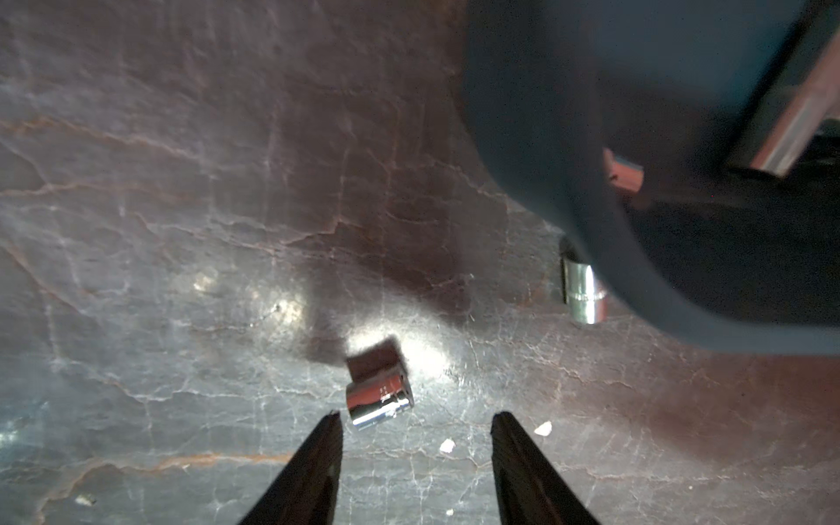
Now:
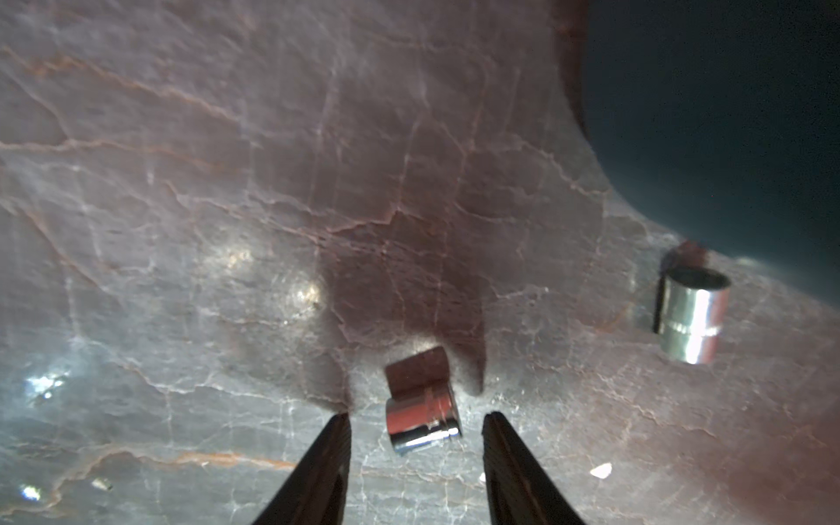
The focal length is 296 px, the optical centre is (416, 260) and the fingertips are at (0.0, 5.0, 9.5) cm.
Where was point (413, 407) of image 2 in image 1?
[370, 390]
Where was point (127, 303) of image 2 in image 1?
[105, 322]
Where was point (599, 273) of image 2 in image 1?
[512, 259]
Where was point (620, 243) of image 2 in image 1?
[524, 233]
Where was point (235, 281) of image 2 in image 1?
[203, 293]
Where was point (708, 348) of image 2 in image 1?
[599, 309]
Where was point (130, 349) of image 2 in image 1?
[109, 365]
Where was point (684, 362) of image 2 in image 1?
[591, 325]
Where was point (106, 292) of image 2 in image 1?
[85, 314]
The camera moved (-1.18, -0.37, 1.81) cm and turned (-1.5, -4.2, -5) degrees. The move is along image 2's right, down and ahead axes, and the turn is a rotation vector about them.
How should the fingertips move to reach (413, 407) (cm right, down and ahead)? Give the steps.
Match in image 1: (370, 390)
Lens distortion: small
Without the rotation = (370, 390) rotated by (1.5, 4.2, 5) degrees = (382, 376)
Shift in x = 382 − 413 = -31 px
Pixels from centre = 382 − 416 = -34 px
Depth = (focal length × move right − pixels from centre × move ahead) ÷ shift = (296 × (-1.18) − (-34) × 1.81) ÷ (-31) = (-349.28 − (-61.54)) ÷ (-31) = -287.74 ÷ (-31) = 9.3 cm
Right of the camera ≈ -0.1 cm
Down from the camera ≈ 4.3 cm
From the fingertips = (right, down, depth) − fingertips = (-0.1, 4.3, 9.3) − (0.0, 5.0, 9.5) = (-0.1, -0.7, -0.2) cm
Between the fingers? yes
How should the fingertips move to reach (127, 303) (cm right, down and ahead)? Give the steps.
Match in image 1: (105, 322)
Lens distortion: small
Without the rotation = (105, 322) rotated by (1.5, 4.2, 5) degrees = (145, 286)
Shift in x = 145 − 127 = 18 px
Pixels from centre = 145 − 416 = -271 px
Depth = (focal length × move right − pixels from centre × move ahead) ÷ shift = (296 × (-1.18) − (-271) × 1.81) ÷ 18 = (-349.28 − (-490.51)) ÷ 18 = 141.23 ÷ 18 = 7.8 cm
Right of the camera = (x − centre x) × depth ÷ focal length = (127 − 416) × 7.8 ÷ 296 = -7.6 cm
Down from the camera = (y − centre y) × depth ÷ focal length = (303 − 260) × 7.8 ÷ 296 = 1.1 cm
From the fingertips = (right, down, depth) − fingertips = (-7.6, 1.1, 7.8) − (0.0, 5.0, 9.5) = (-7.6, -3.9, -1.7) cm
Between the fingers? no
